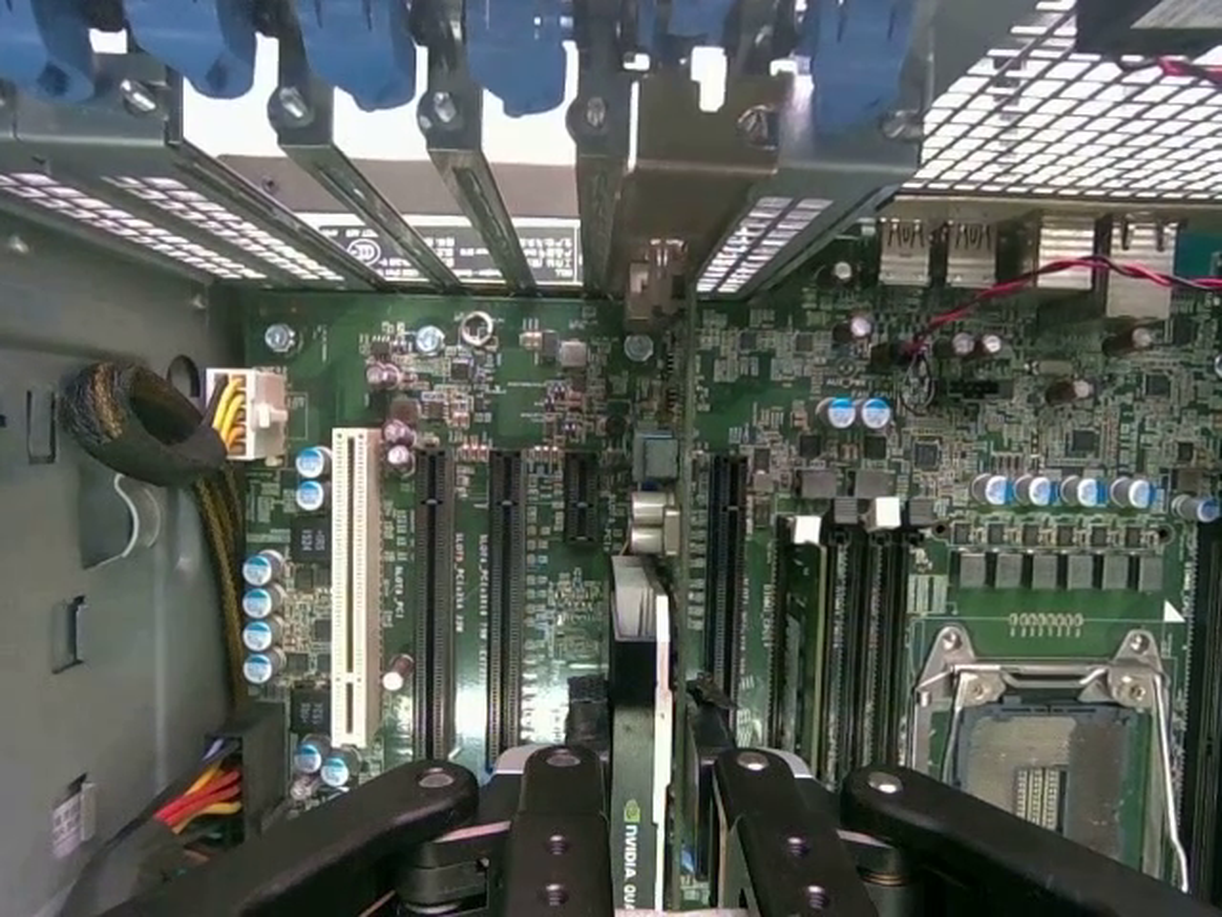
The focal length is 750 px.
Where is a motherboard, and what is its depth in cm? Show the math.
Position in the image: (923, 554)
Edge pixels: (249, 609), (1199, 566)
Size in the image = sqrt((1199 - 249)**2 + (609 - 566)**2) = 951 px
Actual size ~ 27.2 cm
Depth = focal length * actual size / size in the image = 750 * 27.2 / 951 = 21.5 cm
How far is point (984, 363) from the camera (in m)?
0.212
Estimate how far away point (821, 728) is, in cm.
21.5
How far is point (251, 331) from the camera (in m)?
0.208
